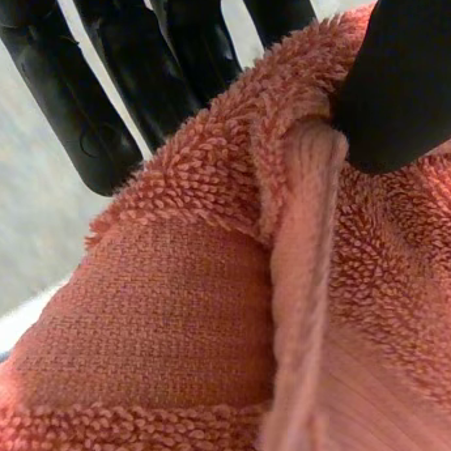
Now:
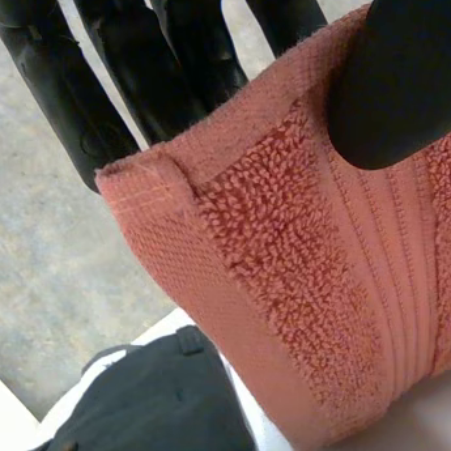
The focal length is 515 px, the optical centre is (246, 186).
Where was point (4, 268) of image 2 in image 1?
out of view
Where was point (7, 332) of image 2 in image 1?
out of view
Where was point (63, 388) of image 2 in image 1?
out of view
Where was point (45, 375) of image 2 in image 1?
out of view
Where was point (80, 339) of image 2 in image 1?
out of view
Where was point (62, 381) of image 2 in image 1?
out of view
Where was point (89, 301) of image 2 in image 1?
out of view
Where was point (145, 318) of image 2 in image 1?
out of view
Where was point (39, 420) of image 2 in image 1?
out of view
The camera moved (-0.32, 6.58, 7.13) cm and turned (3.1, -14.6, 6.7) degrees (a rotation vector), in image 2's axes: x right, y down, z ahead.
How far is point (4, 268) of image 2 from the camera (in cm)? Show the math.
In image 1: out of view, so can't triangulate
Estimated depth: about 60.4 cm
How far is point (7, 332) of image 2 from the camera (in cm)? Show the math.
In image 1: out of view, so can't triangulate
Estimated depth: about 61.4 cm
